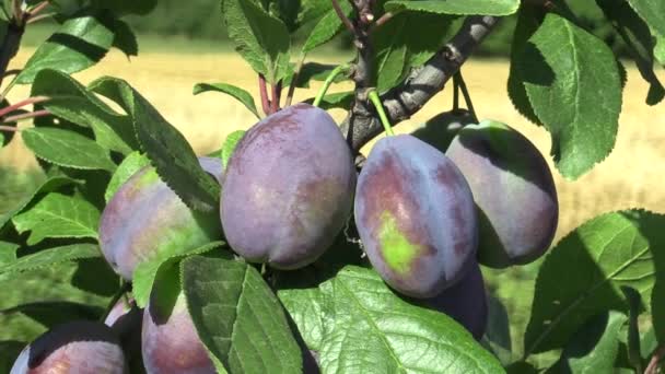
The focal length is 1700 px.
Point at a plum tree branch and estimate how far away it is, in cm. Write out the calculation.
Pixel: (417, 83)
Opposite edges: (347, 139), (498, 18)
Size in the image = sqrt((498 - 347)^2 + (139 - 18)^2) = 193 px
Physical size: about 6.1 cm
Depth = focal length * physical size / size in the image = 1700 * 6.1 / 193 = 53.7 cm
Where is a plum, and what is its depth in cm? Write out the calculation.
Pixel: (289, 189)
Opposite edges: (263, 261), (313, 106)
Size in the image = sqrt((313 - 263)^2 + (261 - 106)^2) = 163 px
Physical size: about 4.7 cm
Depth = focal length * physical size / size in the image = 1700 * 4.7 / 163 = 49.0 cm
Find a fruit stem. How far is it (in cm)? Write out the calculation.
Pixel: (466, 94)
Opposite edges: (457, 70), (477, 121)
Size in the image = sqrt((477 - 457)^2 + (121 - 70)^2) = 55 px
Physical size: about 1.8 cm
Depth = focal length * physical size / size in the image = 1700 * 1.8 / 55 = 55.6 cm
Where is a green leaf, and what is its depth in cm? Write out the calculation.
Pixel: (573, 92)
Opposite edges: (551, 13), (588, 168)
Size in the image = sqrt((588 - 551)^2 + (168 - 13)^2) = 159 px
Physical size: about 4.9 cm
Depth = focal length * physical size / size in the image = 1700 * 4.9 / 159 = 52.4 cm
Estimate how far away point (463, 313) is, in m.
0.533
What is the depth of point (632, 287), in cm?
63.2
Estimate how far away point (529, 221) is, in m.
0.518
